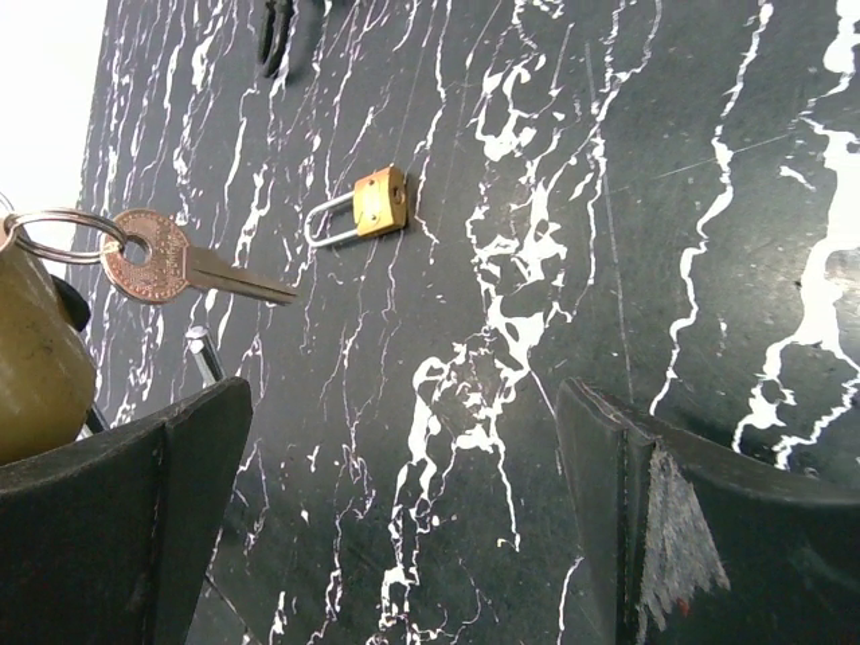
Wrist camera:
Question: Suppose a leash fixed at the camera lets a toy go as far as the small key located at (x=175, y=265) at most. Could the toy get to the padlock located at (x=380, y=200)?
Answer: No

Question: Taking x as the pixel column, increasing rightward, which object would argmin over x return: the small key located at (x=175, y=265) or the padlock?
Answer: The small key

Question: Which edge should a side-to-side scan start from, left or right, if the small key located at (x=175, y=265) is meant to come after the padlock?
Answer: Right

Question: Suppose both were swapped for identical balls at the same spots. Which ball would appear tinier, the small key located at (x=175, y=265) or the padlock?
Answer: The padlock

